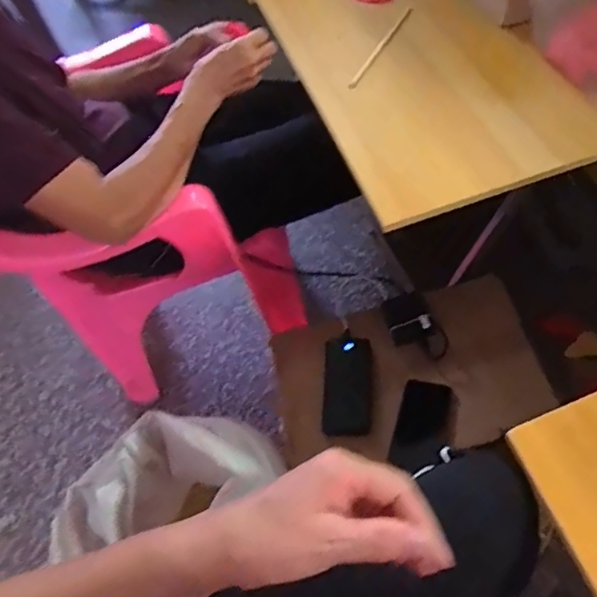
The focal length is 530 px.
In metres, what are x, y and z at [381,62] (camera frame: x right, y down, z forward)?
(0.121, -0.344, 0.745)

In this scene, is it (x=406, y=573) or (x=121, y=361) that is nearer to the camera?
(x=406, y=573)

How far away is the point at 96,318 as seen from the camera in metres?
1.14

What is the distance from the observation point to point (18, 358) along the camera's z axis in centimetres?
124.0

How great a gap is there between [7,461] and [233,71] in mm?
854

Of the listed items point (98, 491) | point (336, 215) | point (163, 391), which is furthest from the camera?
point (336, 215)

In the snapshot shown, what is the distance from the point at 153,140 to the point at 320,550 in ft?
1.79

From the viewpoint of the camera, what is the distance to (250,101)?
0.96 metres

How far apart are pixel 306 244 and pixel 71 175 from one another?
720 millimetres

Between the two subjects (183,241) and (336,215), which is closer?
(183,241)

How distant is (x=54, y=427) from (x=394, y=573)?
2.959 feet

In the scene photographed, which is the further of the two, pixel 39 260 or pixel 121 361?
pixel 121 361

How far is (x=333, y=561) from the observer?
11.85 inches

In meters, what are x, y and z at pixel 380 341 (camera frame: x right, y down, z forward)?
(0.136, 0.070, 0.872)

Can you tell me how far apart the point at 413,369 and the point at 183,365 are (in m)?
0.52

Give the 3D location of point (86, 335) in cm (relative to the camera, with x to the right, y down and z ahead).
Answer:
(-42.6, 7.2, 116.7)

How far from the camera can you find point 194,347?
1.19 m

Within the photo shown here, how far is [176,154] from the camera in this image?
2.296 feet

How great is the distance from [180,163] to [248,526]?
1.701 ft

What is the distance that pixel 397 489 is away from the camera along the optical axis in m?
0.32

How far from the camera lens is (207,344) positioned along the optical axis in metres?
1.18

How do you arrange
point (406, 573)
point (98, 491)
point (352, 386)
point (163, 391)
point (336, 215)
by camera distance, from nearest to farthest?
point (406, 573) < point (98, 491) < point (352, 386) < point (163, 391) < point (336, 215)

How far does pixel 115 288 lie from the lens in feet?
2.86
